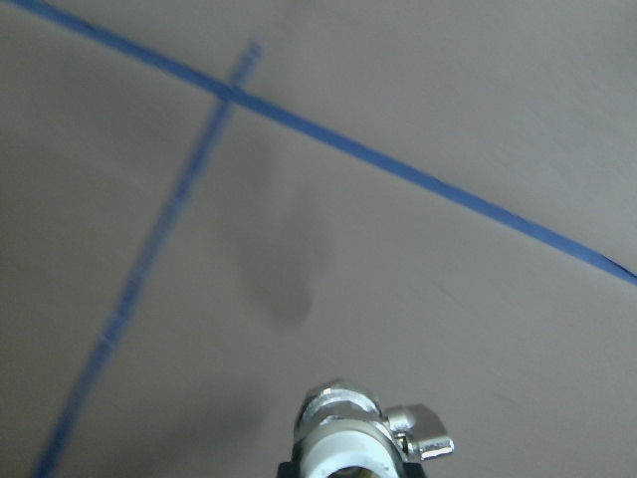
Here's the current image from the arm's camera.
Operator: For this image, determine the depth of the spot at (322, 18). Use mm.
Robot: It's roughly 305 mm from the lens.
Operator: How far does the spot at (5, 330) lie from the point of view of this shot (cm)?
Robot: Estimated at 29.2 cm.
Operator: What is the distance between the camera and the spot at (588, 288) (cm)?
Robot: 32.0 cm or so.
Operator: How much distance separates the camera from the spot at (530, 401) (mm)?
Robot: Estimated at 317 mm.
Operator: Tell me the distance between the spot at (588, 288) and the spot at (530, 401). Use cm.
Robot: Around 8.8 cm, point to point.
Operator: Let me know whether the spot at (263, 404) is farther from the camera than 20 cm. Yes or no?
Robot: Yes
